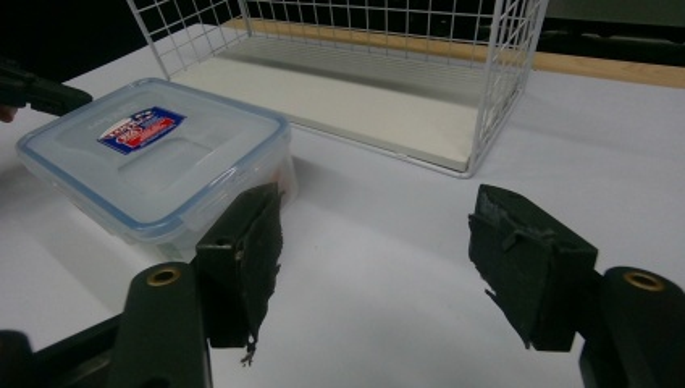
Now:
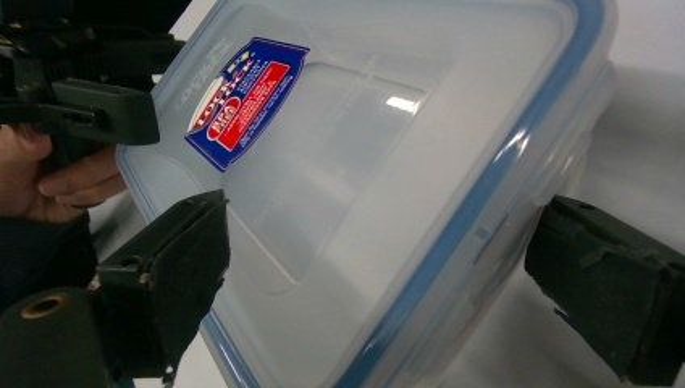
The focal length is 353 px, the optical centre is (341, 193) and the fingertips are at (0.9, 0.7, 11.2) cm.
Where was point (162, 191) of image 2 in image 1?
[67, 163]
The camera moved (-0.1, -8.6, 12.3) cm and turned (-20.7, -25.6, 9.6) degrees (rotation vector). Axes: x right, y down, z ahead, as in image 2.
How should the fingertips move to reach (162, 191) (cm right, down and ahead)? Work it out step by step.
Match in image 1: (67, 163)
Lens distortion: small
Without the rotation = (67, 163) rotated by (20.7, 25.6, -9.6) degrees = (244, 74)
Shift in y = 74 - 191 = -117 px
Pixels from centre = 74 - 193 = -119 px
Depth = (focal length * move down - pixels from centre * move ahead) / shift = (353 * (-8.6) - (-119) * 12.3) / (-117) = (-3035.8 - (-1463.7)) / (-117) = -1572.1 / (-117) = 13.4 cm
Right of the camera = (x - centre x) * depth / focal length = (162 - 341) * 13.4 / 353 = -6.8 cm
Down from the camera = (y - centre y) * depth / focal length = (191 - 193) * 13.4 / 353 = -0.1 cm
Offset = (right, down, depth) - fingertips = (-6.8, -0.1, 13.4) - (0.9, 0.7, 11.2) = (-7.7, -0.8, 2.2) cm
Between the fingers? no
